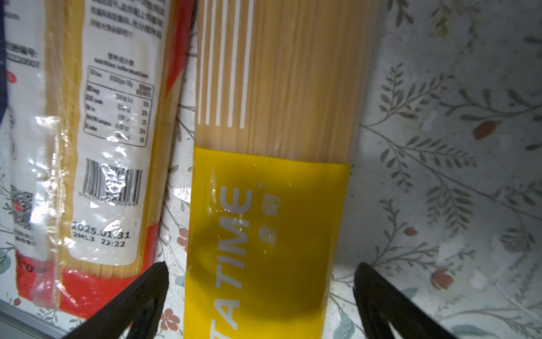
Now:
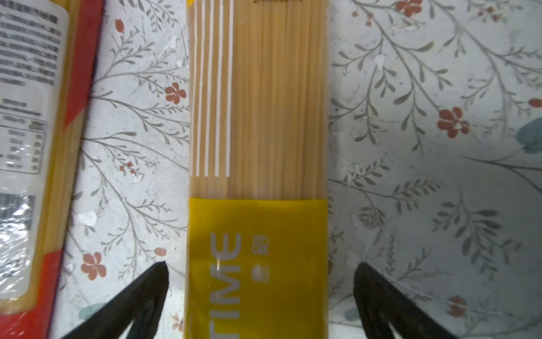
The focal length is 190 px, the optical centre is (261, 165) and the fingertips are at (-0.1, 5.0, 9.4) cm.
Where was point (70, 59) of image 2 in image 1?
[176, 0]
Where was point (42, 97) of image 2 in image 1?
[150, 53]
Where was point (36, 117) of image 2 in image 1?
[143, 79]
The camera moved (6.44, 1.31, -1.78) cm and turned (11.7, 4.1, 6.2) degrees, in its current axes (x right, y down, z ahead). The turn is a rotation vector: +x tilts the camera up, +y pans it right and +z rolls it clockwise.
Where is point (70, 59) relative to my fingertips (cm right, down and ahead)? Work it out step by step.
Match in image 1: (176, 0)
Lens distortion: small
With the camera's turn undone = (176, 0) rotated by (-11.7, -4.1, -6.2) degrees = (158, 63)
Disparity in x = 158 - 70 = 88 px
Pixels from centre = 158 - 261 = -103 px
Depth = (focal length * move right - pixels from centre * move ahead) / disparity = (190 * 6.44 - (-103) * (-1.78)) / 88 = (1223.6 - 183.34) / 88 = 1040.26 / 88 = 11.8 cm
Right of the camera ~ -11.9 cm
Down from the camera ~ -6.2 cm
Offset = (right, down, depth) - fingertips = (-11.9, -6.2, 11.8) - (-0.1, 5.0, 9.4) = (-11.8, -11.2, 2.4) cm
Between the fingers? no
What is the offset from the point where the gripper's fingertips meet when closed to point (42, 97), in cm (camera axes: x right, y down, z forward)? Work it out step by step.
Match in image 1: (150, 53)
Lens distortion: small
With the camera's turn undone = (150, 53) rotated by (-11.7, -4.1, -6.2) degrees = (133, 109)
Disparity in x = 133 - 42 = 91 px
Pixels from centre = 133 - 261 = -128 px
Depth = (focal length * move right - pixels from centre * move ahead) / disparity = (190 * 6.44 - (-128) * (-1.78)) / 91 = (1223.6 - 227.84) / 91 = 995.76 / 91 = 10.9 cm
Right of the camera ~ -12.6 cm
Down from the camera ~ -3.7 cm
Offset = (right, down, depth) - fingertips = (-12.6, -3.7, 10.9) - (-0.1, 5.0, 9.4) = (-12.5, -8.7, 1.5) cm
Between the fingers? no
